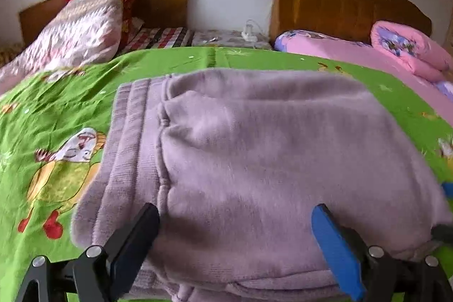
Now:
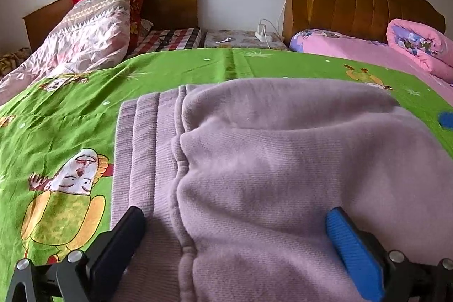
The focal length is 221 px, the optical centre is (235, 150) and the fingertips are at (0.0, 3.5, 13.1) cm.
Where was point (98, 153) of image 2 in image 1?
[97, 131]
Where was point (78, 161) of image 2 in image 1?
[80, 137]
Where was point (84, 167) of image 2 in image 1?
[85, 141]
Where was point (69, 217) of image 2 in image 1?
[71, 180]
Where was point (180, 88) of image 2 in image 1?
[167, 75]
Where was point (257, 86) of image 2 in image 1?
[225, 75]
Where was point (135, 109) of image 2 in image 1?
[131, 87]
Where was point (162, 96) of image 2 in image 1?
[153, 80]
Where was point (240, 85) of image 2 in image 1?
[213, 72]
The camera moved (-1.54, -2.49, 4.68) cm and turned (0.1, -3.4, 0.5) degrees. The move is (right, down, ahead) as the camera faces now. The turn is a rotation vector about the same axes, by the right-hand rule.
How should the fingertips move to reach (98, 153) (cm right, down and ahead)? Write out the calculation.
Match in image 1: (97, 131)
Lens distortion: too large to triangulate
Estimated depth ~ 19.5 cm
Right of the camera ~ -14.1 cm
Down from the camera ~ 0.3 cm
From the fingertips = (right, down, depth) - fingertips = (-14.1, 0.3, 19.5) - (0.0, 3.5, 13.1) = (-14.1, -3.2, 6.4) cm
Between the fingers? no
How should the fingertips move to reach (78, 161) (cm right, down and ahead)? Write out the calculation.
Match in image 1: (80, 137)
Lens distortion: too large to triangulate
Estimated depth ~ 18.3 cm
Right of the camera ~ -16.0 cm
Down from the camera ~ 1.1 cm
From the fingertips = (right, down, depth) - fingertips = (-16.0, 1.1, 18.3) - (0.0, 3.5, 13.1) = (-16.0, -2.4, 5.2) cm
Between the fingers? no
